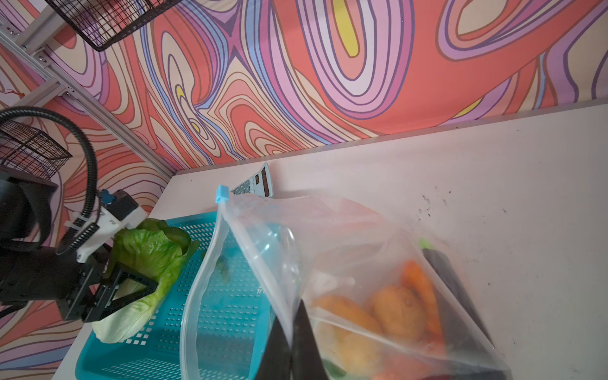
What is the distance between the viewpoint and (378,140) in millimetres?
516

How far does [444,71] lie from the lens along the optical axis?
0.398m

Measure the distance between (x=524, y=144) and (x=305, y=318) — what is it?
0.497 m

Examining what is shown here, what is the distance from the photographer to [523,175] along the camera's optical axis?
1.106 feet

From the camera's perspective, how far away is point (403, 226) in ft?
1.202

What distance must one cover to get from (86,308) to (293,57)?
1.656 ft

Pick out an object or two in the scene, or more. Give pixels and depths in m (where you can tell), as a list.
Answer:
- calculator [255,184]: 0.554 m
- zipper [203,279]
- green-white napa cabbage [148,256]: 0.328 m
- clear zip-top bag [328,250]
- light-blue slider [222,192]
- carrot [421,289]

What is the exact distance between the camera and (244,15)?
0.406 meters

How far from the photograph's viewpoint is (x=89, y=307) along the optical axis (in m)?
0.265

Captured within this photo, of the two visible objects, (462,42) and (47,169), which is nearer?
(462,42)

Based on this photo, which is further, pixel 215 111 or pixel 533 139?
pixel 215 111

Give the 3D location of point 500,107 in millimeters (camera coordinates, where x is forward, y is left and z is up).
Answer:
(420, -413, 152)

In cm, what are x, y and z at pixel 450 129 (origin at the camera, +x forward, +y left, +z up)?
(45.7, -34.1, 12.1)

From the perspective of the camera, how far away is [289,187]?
0.533 m

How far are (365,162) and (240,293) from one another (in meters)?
0.365

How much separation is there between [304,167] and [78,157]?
65.8 centimetres

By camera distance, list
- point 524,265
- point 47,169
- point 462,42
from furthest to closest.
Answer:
point 47,169, point 462,42, point 524,265

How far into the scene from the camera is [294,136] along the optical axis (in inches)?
23.44
